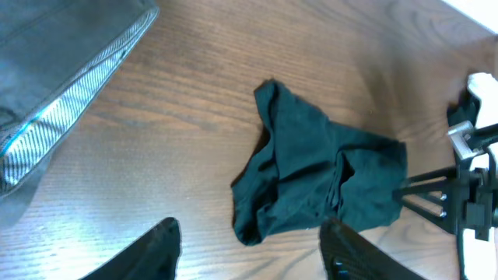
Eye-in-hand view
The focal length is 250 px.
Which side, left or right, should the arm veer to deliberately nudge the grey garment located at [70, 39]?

left

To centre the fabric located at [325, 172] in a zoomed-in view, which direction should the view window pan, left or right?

right

